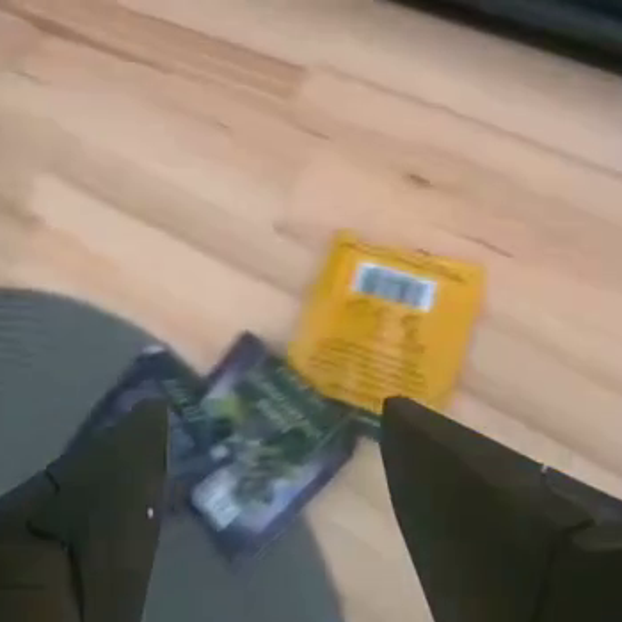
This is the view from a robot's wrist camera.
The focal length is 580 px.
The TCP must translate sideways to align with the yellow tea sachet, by 5 centimetres right.
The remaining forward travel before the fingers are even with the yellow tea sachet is 12 centimetres.
